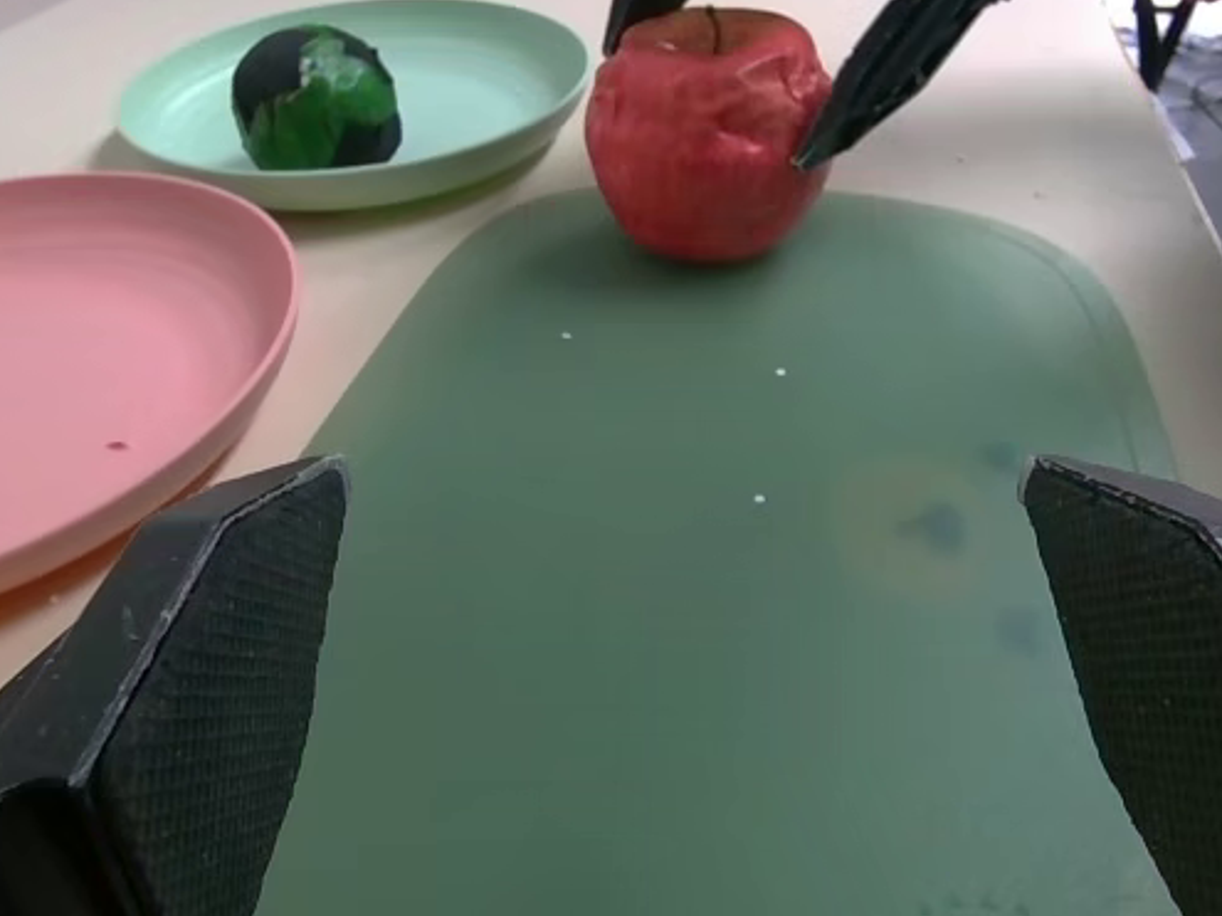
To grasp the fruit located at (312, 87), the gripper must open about 56mm.
